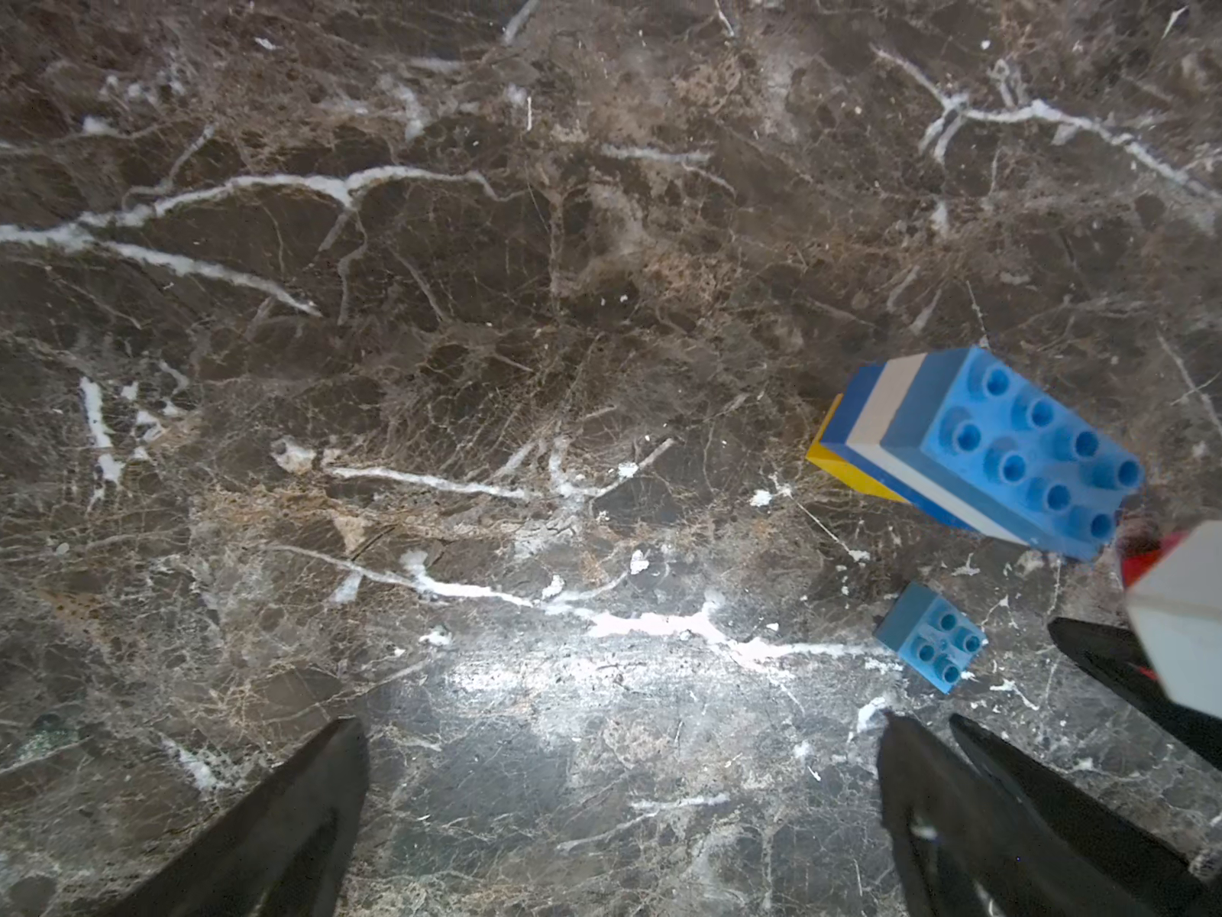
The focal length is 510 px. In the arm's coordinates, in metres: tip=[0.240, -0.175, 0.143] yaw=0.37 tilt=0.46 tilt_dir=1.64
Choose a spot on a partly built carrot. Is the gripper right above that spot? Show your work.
Partly built carrot: at (1003, 452)
Where the gripper would land: (577, 571)
Offset right in the picture: about 0.109 m
Offset up in the picture: about 0.050 m
Picture right, in the arm's axes = (cos(yaw), sin(yaw)) = (cos(0.37), sin(0.37)) = (0.932, 0.362)
Picture up, in the arm's axes = (-sin(yaw), cos(yaw)) = (-0.362, 0.932)
Move = offset right * picture right + offset up * picture up = 0.109 * (0.932, 0.362) + 0.050 * (-0.362, 0.932) = (0.083, 0.086) m
Goal = tip + move = (0.240, -0.175) + (0.083, 0.086) = (0.323, -0.089) m
Length of the move = sqrt(0.083^2 + 0.086^2) = 0.120 m
Lined up (within 0.02 m)? 0.120 >= 0.02, so no
